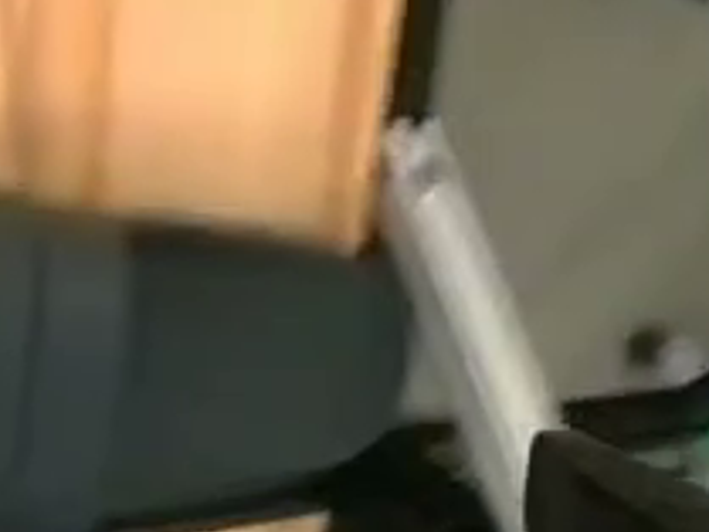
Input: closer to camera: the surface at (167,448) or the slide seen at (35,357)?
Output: the slide seen at (35,357)
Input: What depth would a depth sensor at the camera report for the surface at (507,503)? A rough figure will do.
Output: approximately 343 mm
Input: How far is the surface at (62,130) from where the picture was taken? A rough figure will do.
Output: approximately 312 mm
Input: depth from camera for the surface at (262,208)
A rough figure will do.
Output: approximately 362 mm
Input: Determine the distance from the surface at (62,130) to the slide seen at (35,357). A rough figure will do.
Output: approximately 75 mm
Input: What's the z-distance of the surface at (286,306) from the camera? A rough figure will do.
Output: approximately 346 mm
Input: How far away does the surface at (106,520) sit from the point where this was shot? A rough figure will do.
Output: approximately 334 mm
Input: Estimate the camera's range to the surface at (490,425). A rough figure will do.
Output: approximately 351 mm
